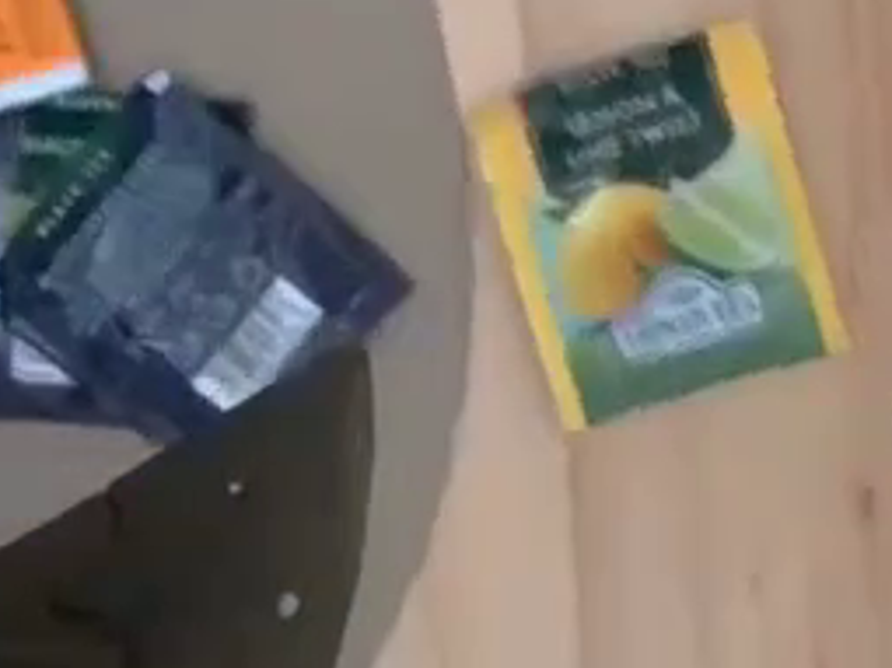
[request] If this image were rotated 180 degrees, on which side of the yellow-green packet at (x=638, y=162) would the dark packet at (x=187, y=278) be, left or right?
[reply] right
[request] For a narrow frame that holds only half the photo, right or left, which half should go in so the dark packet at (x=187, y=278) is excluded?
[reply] right
